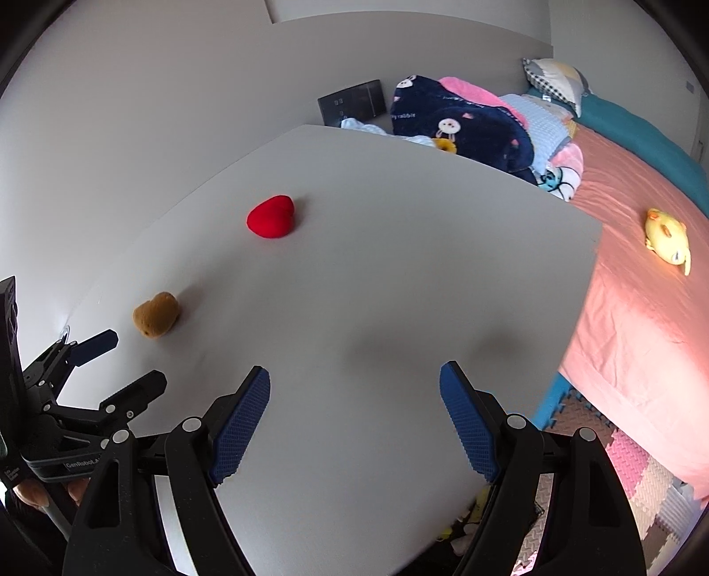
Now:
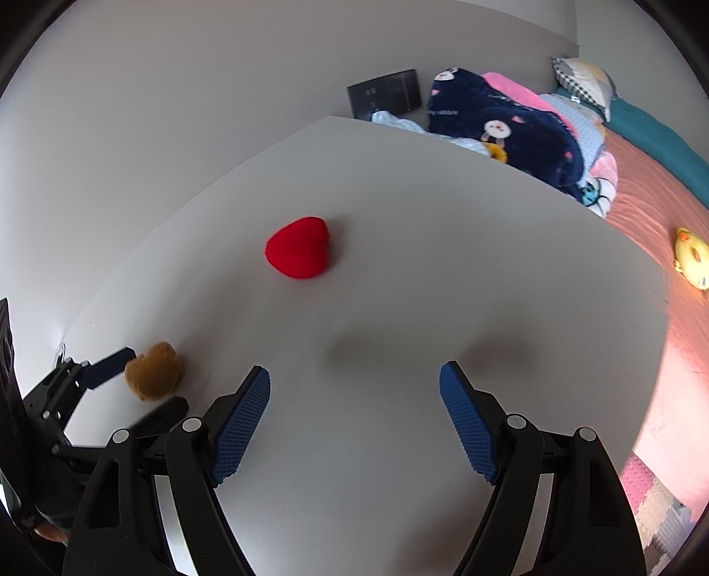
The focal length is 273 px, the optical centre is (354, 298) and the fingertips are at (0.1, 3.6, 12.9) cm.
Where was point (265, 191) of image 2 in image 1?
[248, 184]
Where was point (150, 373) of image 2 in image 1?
[155, 310]
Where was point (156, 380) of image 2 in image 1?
[160, 316]
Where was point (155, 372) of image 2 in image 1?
[159, 310]
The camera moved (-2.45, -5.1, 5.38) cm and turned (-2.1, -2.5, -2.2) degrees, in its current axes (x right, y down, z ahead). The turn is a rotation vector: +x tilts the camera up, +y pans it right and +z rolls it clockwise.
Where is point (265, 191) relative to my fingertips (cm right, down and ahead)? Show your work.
Match in image 1: (248, 184)
Lens distortion: too large to triangulate
Depth by eye ~ 25.8 cm
Right of the camera ~ -9.3 cm
Down from the camera ~ -11.2 cm
Offset = (right, down, depth) - fingertips = (-9.3, -11.2, 25.8) - (0.1, 3.6, 12.9) = (-9.4, -14.8, 12.9) cm
Would closing now pinch that exact spot? no
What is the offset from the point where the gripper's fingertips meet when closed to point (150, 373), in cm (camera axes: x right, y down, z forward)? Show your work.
Match in image 1: (155, 310)
Lens distortion: too large to triangulate
Depth by eye ~ 13.5 cm
Right of the camera ~ -13.2 cm
Down from the camera ~ 4.8 cm
Offset = (right, down, depth) - fingertips = (-13.2, 4.8, 13.5) - (0.1, 3.6, 12.9) = (-13.3, 1.2, 0.6) cm
Would closing now pinch that exact spot? no
